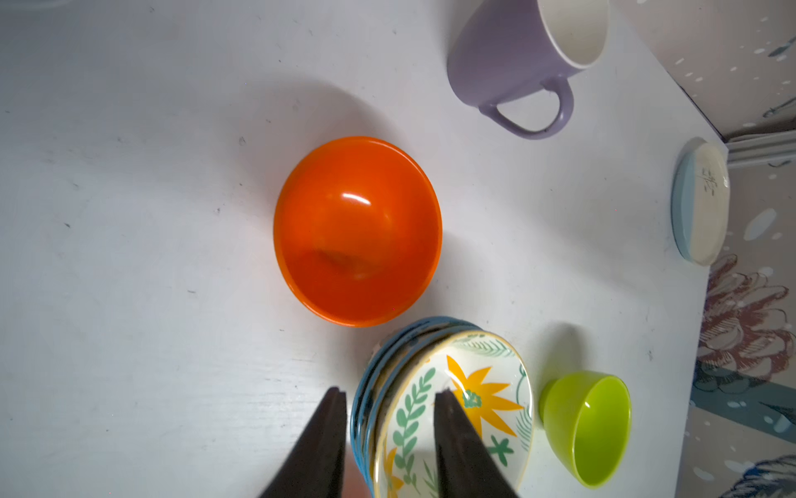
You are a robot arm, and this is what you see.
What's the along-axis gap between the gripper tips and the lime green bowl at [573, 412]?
Around 11.9 cm forward.
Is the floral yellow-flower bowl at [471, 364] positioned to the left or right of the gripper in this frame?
Hmm, right.
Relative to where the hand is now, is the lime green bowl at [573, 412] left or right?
From what I can see, right.
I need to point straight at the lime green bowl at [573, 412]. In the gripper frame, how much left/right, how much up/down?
You'd move 18.4 cm right and 18.4 cm down.
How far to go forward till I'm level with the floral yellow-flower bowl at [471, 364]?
Roughly 8.8 cm.
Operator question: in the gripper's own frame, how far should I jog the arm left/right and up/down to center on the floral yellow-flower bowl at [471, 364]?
Shift 5.9 cm right and 8.4 cm down.
